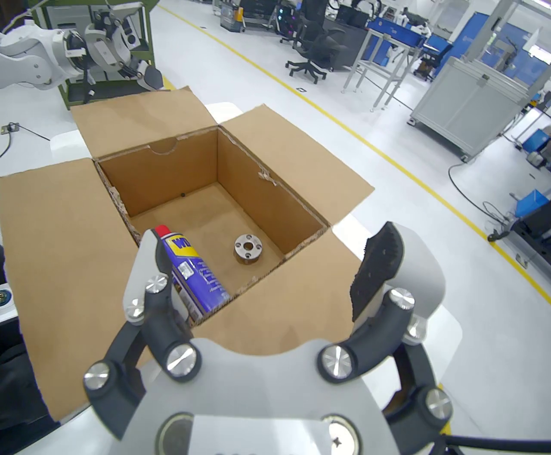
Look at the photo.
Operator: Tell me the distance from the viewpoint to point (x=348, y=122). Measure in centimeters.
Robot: 238.3 centimeters
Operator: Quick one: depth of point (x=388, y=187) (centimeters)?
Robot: 177.5 centimeters
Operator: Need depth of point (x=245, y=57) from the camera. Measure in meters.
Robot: 2.997 meters
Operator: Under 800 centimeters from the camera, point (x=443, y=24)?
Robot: yes
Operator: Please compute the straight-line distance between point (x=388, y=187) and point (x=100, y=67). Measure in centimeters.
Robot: 196.9 centimeters
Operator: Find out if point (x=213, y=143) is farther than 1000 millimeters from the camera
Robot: no
